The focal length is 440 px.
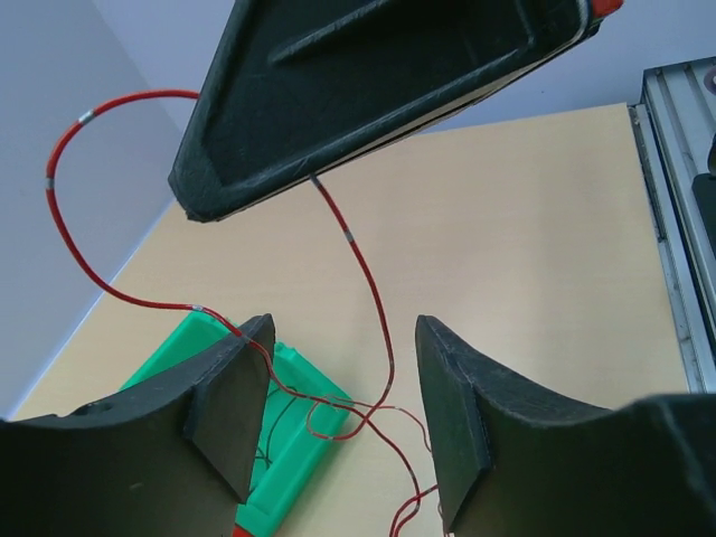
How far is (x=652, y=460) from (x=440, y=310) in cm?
39.7

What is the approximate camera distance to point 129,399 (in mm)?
78

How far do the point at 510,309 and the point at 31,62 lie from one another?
2.213ft

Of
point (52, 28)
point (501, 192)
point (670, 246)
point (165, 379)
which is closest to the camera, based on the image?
point (165, 379)

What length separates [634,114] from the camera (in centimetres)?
54.3

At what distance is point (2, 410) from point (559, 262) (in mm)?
670

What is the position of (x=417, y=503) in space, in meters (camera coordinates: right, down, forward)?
(0.042, 0.168, 0.319)

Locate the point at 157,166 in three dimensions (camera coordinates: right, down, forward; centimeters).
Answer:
(-35.7, -19.0, 76.2)

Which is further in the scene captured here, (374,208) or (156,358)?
(374,208)

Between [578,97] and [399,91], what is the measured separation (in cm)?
59.2

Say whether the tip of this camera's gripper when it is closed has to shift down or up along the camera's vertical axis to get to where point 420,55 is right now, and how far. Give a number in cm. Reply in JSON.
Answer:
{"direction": "up", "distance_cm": 6.4}

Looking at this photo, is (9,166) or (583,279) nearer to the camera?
(583,279)

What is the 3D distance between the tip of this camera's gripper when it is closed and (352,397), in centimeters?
26.4

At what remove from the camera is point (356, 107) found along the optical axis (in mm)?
95

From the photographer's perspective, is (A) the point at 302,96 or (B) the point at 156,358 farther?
(B) the point at 156,358

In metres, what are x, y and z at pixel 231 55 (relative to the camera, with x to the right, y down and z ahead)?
(-0.027, -0.045, 0.089)

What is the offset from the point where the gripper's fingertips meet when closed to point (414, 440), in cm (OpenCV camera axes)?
(4.9, 11.7, 20.2)

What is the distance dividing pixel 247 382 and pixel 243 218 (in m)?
0.577

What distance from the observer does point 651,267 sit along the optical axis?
0.380 m

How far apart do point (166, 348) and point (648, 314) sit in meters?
0.426

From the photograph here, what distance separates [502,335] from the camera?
387 millimetres

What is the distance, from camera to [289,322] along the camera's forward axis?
48.5 cm

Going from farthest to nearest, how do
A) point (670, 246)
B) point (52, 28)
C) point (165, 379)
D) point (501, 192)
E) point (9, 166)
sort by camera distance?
1. point (52, 28)
2. point (9, 166)
3. point (501, 192)
4. point (670, 246)
5. point (165, 379)

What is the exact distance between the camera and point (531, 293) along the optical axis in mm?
405

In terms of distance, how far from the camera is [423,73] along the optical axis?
0.096 meters

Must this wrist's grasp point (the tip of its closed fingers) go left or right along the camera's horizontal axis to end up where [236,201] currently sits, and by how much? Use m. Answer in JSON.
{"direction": "left", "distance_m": 0.021}

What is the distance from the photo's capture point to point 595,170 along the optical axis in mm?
482
